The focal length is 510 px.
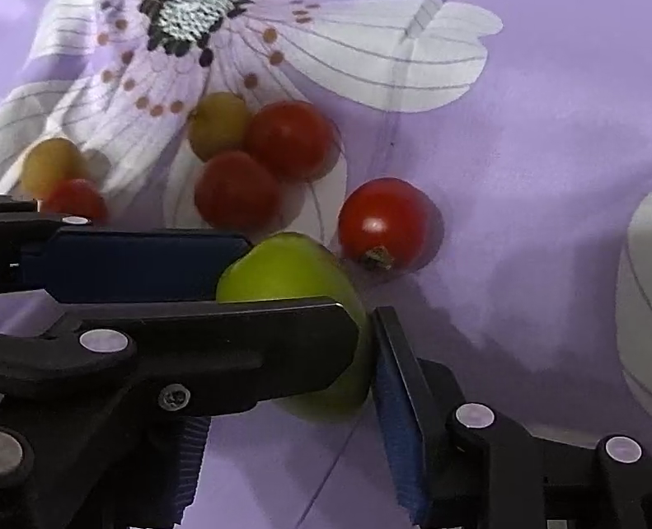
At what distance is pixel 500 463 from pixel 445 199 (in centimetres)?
10.5

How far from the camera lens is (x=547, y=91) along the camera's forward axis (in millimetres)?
150

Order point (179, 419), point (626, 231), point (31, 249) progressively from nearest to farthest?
1. point (179, 419)
2. point (31, 249)
3. point (626, 231)

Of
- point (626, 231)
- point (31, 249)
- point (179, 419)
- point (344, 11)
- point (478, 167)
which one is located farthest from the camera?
point (344, 11)

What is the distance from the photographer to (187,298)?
124mm

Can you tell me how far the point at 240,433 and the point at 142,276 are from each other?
0.193 ft

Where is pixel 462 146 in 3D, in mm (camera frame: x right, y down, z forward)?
(45, -38, 160)

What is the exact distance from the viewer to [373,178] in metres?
0.172

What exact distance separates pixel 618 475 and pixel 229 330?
6.6 cm

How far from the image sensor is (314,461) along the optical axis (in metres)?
0.138

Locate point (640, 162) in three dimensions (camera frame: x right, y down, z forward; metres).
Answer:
(0.100, -0.028, 0.137)

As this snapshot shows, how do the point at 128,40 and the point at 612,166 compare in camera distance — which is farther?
the point at 128,40

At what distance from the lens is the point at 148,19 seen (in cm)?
19.2

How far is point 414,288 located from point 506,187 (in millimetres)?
43

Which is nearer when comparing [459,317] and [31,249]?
[31,249]

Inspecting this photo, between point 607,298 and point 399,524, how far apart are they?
0.279ft

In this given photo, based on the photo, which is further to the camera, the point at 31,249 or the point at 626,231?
the point at 626,231

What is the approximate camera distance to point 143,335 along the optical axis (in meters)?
0.072

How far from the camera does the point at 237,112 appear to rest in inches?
6.80

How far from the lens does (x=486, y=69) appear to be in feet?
0.506

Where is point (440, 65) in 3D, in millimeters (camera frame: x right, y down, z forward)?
(40, -66, 159)

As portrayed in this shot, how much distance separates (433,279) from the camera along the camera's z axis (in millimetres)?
154

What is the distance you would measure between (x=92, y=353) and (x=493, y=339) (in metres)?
0.113
